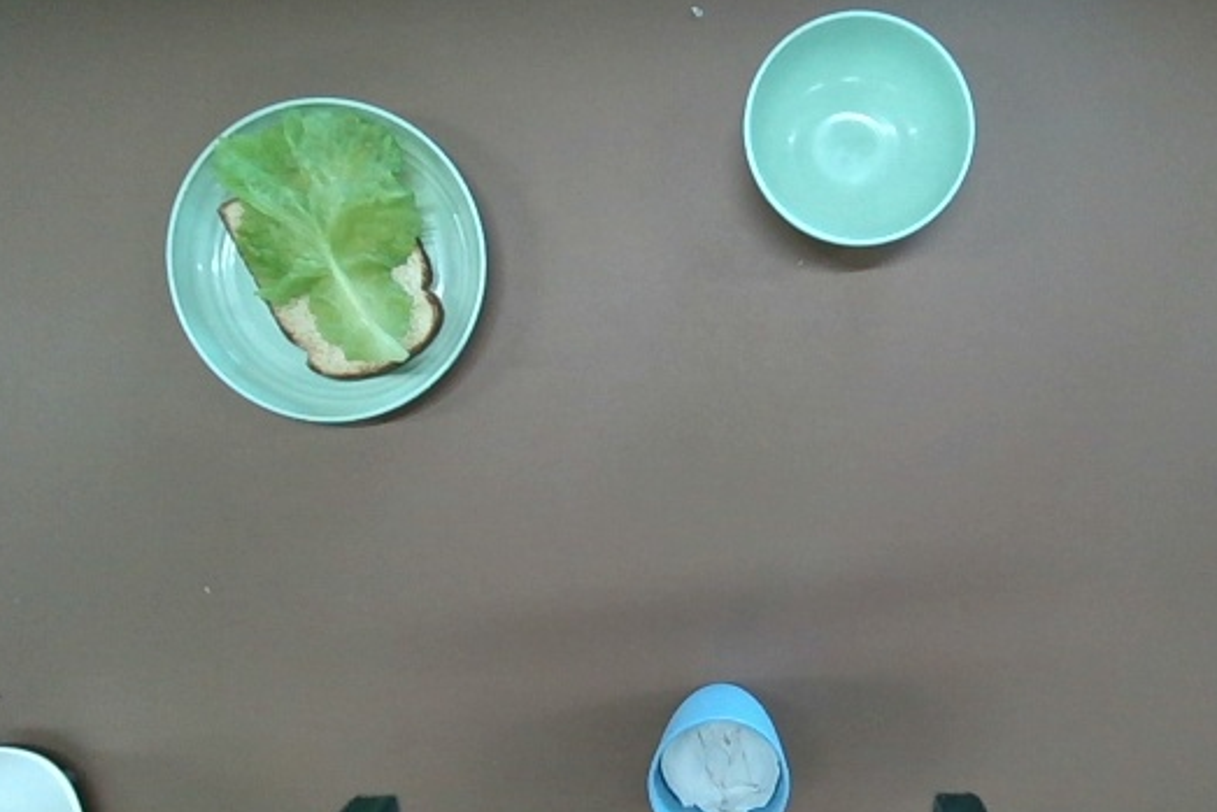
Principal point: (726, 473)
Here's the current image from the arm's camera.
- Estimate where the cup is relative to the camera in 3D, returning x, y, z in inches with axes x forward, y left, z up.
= [21.3, 0.3, -5.4]
